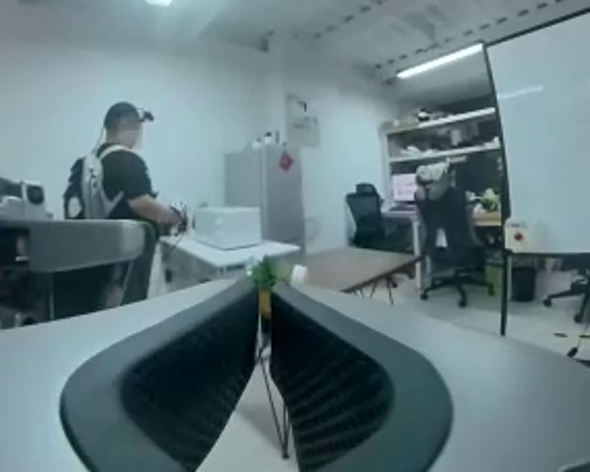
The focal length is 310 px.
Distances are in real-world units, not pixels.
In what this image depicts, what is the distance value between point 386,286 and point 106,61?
4529 millimetres

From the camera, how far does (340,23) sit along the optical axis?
367.6 cm

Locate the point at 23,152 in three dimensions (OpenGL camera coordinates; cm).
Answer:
(-263.0, 59.7, -238.3)

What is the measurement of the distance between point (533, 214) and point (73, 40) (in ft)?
13.62

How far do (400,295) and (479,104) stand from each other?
4.21 m

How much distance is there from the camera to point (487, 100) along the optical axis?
538.0 centimetres

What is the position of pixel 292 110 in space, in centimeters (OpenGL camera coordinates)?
(-1.2, 169.3, -408.8)

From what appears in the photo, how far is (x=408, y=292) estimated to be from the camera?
4.19 metres

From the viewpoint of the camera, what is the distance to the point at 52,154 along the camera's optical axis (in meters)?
2.56

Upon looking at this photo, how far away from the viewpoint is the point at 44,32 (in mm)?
2200

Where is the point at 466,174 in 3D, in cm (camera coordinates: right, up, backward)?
(243.7, 72.0, -419.6)

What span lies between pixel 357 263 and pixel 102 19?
359.5cm

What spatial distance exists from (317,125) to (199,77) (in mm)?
1883

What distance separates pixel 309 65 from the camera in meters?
4.24

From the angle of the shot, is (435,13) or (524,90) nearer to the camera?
(524,90)

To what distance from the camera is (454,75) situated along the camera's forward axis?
521.9cm

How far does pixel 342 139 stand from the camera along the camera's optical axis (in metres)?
4.83

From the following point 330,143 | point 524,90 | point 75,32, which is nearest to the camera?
point 524,90

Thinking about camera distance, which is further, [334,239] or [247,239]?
[334,239]

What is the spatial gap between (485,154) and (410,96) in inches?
95.64

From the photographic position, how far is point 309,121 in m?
4.30

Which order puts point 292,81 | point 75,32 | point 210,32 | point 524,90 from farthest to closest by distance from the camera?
point 292,81 > point 210,32 > point 75,32 > point 524,90
